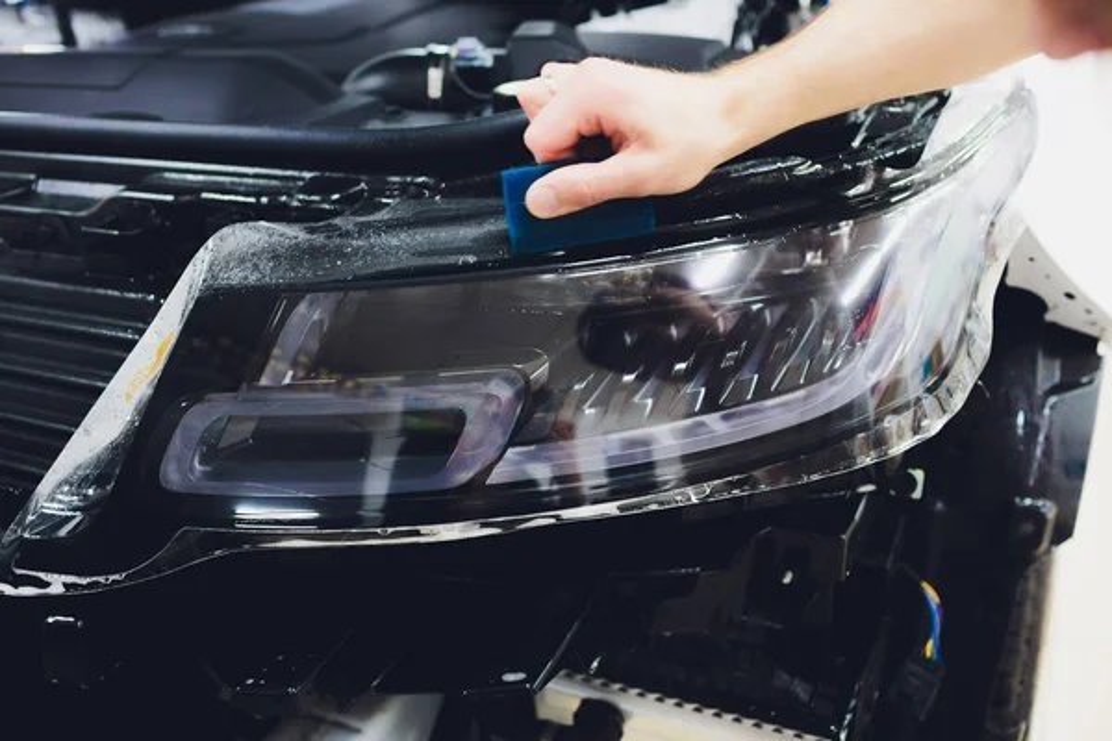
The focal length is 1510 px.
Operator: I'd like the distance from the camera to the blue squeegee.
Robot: 80.7 cm
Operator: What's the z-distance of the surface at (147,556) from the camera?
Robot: 84.8 cm
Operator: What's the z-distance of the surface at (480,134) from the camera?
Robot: 104.4 cm
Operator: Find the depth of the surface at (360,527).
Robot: 82.0 cm
